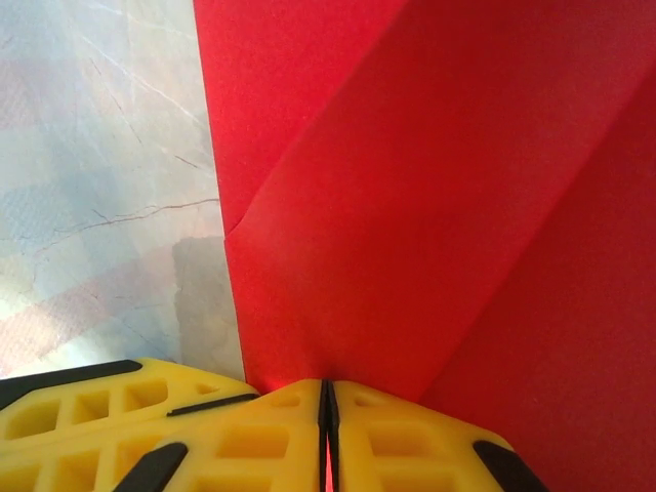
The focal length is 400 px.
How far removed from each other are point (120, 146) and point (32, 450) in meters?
0.070

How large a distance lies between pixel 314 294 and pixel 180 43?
0.180ft

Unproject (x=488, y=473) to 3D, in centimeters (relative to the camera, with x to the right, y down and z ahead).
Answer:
(2.3, 3.1, 5.5)

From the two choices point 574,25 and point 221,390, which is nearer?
point 574,25

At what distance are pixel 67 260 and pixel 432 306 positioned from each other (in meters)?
0.134

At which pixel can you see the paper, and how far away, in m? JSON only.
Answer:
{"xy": [410, 205], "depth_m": 0.062}

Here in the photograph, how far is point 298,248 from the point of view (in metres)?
0.078

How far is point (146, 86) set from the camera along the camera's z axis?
0.282 ft

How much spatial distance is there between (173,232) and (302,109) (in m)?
0.053

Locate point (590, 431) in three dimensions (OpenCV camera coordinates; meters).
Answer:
(0.041, 0.028, 0.061)

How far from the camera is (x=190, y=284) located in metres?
0.107

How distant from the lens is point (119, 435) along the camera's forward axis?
8.8 cm

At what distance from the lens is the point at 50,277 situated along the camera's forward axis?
15.8cm

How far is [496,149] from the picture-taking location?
52mm

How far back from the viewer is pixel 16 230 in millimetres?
157

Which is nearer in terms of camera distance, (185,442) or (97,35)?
(185,442)

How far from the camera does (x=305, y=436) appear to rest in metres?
0.065

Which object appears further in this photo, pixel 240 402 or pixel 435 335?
pixel 240 402
